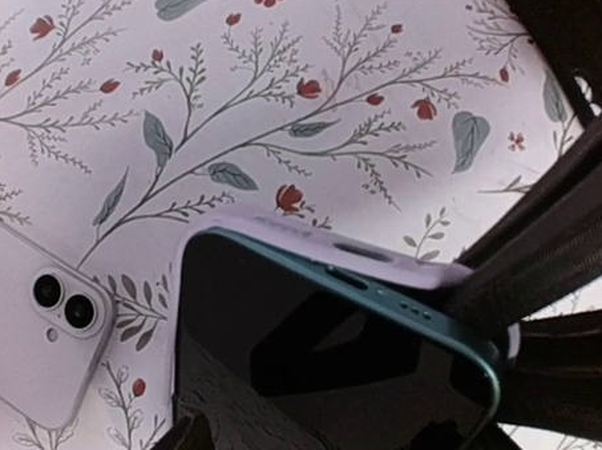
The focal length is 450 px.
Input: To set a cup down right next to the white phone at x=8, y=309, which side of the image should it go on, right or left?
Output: left
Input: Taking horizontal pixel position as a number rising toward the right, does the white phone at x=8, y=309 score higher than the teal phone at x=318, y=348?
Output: no
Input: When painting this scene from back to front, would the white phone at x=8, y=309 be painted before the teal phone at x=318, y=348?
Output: yes
